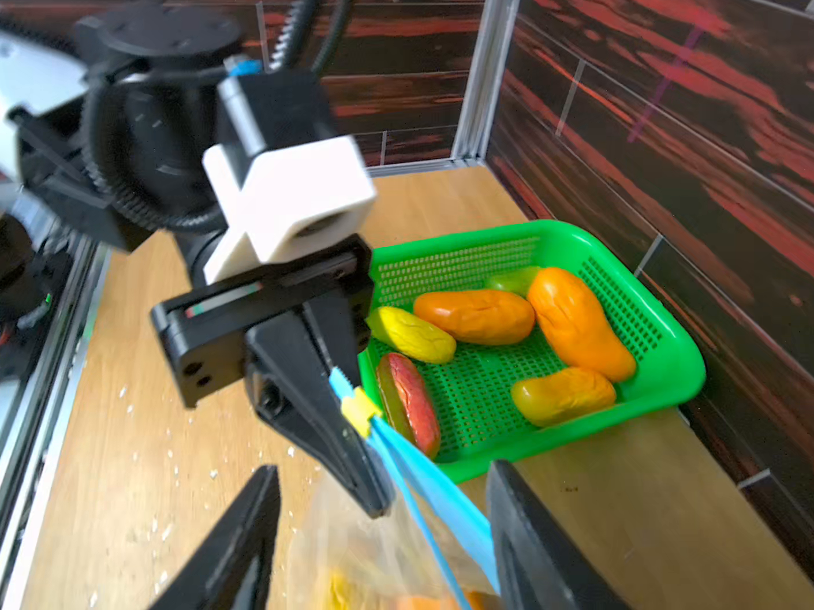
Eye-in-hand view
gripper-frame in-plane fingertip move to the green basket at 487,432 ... 128 mm right / 272 mm down
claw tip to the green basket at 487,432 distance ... 394 mm
